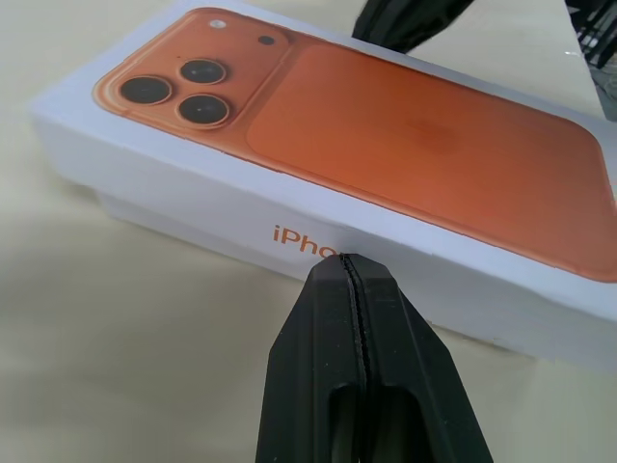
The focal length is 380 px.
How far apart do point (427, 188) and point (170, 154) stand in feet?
0.211

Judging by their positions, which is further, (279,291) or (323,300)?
(279,291)

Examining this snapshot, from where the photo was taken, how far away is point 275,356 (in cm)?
6.7

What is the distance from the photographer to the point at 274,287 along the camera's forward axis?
0.398ft

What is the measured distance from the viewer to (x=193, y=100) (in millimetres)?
104

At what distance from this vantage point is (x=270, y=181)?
0.091m

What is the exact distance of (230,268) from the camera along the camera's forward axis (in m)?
0.124

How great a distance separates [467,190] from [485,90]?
0.055 m

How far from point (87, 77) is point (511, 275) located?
4.78 inches

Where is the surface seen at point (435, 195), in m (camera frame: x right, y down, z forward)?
(0.032, -0.009, 0.094)

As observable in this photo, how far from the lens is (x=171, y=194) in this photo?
101 mm

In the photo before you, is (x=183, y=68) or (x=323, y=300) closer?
(x=323, y=300)

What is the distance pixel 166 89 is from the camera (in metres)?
0.105

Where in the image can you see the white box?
[315, 255]

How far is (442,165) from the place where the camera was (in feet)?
0.333

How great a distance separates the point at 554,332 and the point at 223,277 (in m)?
0.095

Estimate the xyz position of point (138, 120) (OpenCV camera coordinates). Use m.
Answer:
(-0.044, -0.029, 0.097)
